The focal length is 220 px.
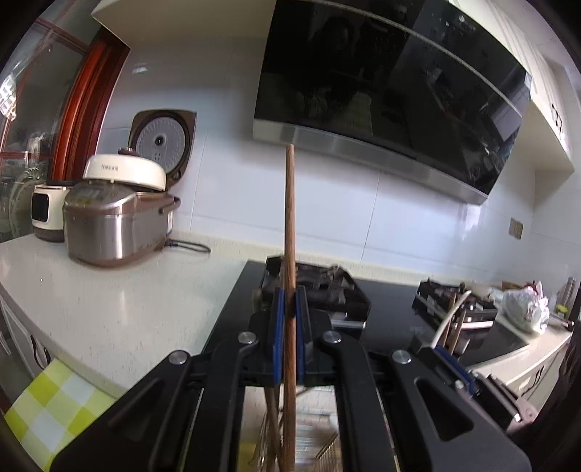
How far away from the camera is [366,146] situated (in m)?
0.578

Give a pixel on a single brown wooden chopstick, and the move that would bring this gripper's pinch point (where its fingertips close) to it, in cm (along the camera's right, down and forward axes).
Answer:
(289,232), offset (0.0, -3.9, 2.6)

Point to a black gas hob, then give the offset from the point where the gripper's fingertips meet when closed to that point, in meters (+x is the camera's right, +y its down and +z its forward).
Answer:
(327, 287), offset (0.073, 0.059, 0.293)

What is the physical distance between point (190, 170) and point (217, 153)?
0.111m

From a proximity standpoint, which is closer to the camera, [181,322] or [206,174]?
[181,322]

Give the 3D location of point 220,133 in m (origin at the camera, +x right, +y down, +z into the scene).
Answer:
(-0.230, -0.349, 0.662)

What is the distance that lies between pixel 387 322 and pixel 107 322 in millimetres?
516

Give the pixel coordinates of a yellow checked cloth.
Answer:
[55, 410]

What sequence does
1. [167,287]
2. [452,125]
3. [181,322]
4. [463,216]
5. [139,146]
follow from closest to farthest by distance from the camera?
[181,322]
[167,287]
[452,125]
[139,146]
[463,216]

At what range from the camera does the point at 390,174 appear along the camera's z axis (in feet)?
2.313

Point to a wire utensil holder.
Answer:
(312,436)

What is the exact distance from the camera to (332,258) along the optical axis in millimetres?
753

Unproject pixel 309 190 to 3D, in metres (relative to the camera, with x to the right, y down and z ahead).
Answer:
(0.065, -0.157, 0.710)

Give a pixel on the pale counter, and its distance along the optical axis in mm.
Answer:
[127,309], 286 mm

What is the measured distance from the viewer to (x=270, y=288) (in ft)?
1.217

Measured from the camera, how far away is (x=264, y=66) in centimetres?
45.1

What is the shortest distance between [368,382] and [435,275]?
0.938 metres

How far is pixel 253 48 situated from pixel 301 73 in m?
0.342

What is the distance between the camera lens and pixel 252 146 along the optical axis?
2.214 ft

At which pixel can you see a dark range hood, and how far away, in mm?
(381, 91), 469 mm

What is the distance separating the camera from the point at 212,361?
6.6 centimetres

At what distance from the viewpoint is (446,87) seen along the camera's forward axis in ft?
1.357

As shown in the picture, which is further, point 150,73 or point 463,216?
point 463,216
